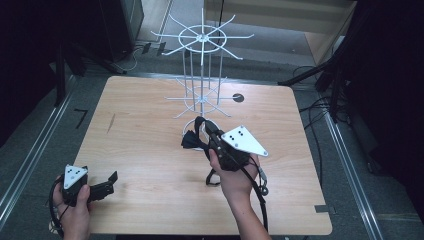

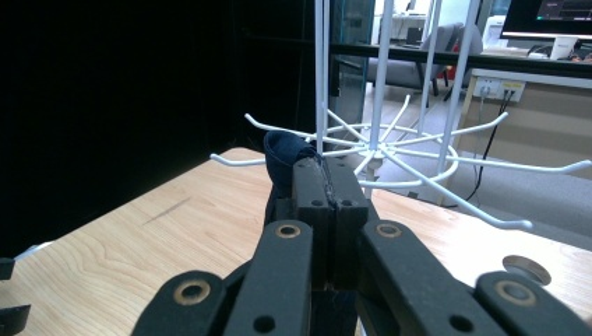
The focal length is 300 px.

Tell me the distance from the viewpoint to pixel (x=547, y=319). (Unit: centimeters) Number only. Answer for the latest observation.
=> 4.8
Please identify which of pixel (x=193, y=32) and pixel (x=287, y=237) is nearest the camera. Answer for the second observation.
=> pixel (x=287, y=237)
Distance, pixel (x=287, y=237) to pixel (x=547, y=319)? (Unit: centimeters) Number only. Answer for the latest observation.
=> 4.7
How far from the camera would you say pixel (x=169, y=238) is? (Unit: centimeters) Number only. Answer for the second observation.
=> 42.1
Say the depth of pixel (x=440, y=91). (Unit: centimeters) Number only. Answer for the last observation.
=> 357.9
